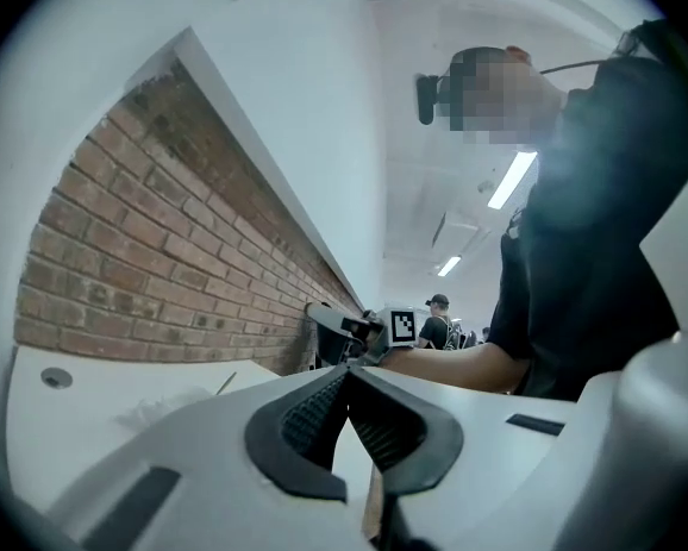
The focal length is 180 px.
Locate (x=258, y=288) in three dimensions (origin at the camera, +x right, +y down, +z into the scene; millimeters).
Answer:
(-365, 55, 727)

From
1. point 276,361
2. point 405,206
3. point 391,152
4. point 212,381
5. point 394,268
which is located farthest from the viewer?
point 394,268

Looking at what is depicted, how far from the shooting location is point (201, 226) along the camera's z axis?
43.4 cm

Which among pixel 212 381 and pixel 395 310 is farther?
pixel 212 381

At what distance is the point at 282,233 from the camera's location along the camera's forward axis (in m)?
0.806

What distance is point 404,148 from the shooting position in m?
1.952

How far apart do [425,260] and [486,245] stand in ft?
5.074

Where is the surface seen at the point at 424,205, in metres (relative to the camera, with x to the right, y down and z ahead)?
(1.335, -1.177, 2.736)

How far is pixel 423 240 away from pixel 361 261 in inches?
92.03

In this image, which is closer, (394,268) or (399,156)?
(399,156)

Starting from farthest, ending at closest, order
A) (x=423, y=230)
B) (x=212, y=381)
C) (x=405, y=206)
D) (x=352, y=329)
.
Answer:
(x=423, y=230) > (x=405, y=206) > (x=212, y=381) > (x=352, y=329)

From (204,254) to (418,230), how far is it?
3545 millimetres

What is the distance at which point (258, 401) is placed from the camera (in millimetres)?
64

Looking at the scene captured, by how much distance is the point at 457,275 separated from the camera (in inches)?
165.44

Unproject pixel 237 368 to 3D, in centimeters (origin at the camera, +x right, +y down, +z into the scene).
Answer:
(-41.4, 36.0, 59.1)

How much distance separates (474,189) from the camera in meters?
2.103

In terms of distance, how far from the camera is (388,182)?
2554mm

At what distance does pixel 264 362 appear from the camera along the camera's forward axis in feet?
2.744

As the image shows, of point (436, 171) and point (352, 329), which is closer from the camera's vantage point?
point (352, 329)

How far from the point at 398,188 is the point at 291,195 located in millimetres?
2492

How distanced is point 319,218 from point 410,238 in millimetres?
3292

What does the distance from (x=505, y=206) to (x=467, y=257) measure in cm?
148.1

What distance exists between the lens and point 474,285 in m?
4.112
